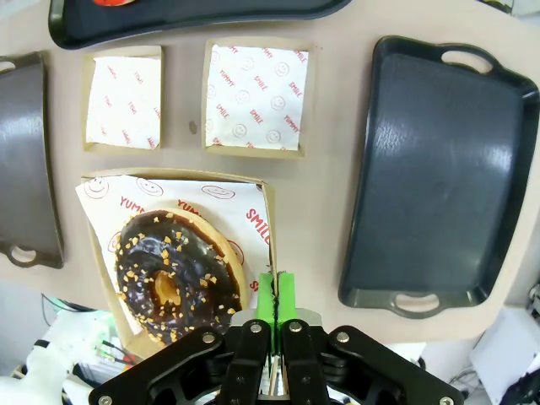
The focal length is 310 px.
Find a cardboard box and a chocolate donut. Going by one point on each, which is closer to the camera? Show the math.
Cardboard box: at (231, 41), depth ≈ 35.0 cm
Chocolate donut: at (179, 270), depth ≈ 15.6 cm
Comparison: 15.6 < 35.0
Closer: chocolate donut
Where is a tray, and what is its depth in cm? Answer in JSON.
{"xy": [450, 135], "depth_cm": 36.6}
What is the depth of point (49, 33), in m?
0.34
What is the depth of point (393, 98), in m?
0.36
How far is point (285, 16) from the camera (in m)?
0.32
